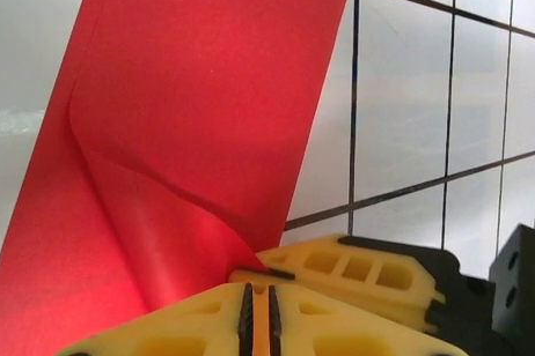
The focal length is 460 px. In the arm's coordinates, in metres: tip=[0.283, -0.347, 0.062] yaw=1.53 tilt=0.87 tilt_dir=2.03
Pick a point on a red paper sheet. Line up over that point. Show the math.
Red paper sheet: at (168, 153)
Spot straight below the gripper: (133, 248)
Offset right in the image ≈ 0.014 m
Offset up in the image ≈ 0.026 m
Image right, in the arm's axes = (cos(yaw), sin(yaw)) = (cos(1.53), sin(1.53)) = (0.041, 0.999)
Image up, in the arm's axes = (-sin(yaw), cos(yaw)) = (-0.999, 0.041)
Move = offset right · image right + offset up · image up = 0.014 · (0.041, 0.999) + 0.026 · (-0.999, 0.041) = (-0.025, 0.015) m
Target = tip + move = (0.283, -0.347) + (-0.025, 0.015) = (0.258, -0.332) m
Distance to move = √((-0.025)² + 0.015²) = 0.029 m
Lined up already (within 0.02 m)? 0.029 ≥ 0.02, so no
